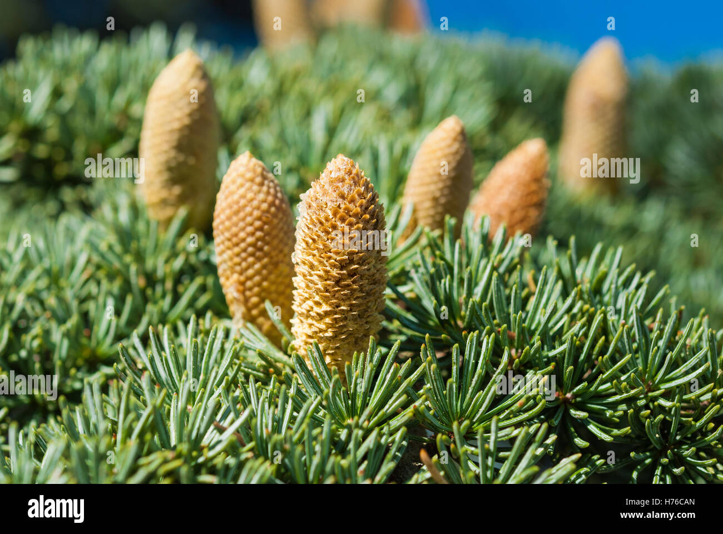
> Please estimate the real-world length of the upright male cone at (339, 265), taking its longest visible dimension. (in cm) Reply in plain English.
Around 4.3 cm, longest side.
> How wide must the gripper open to fit around the upright male cone at (339, 265)? (in cm) Reply in plain English.
Just about 1.8 cm.
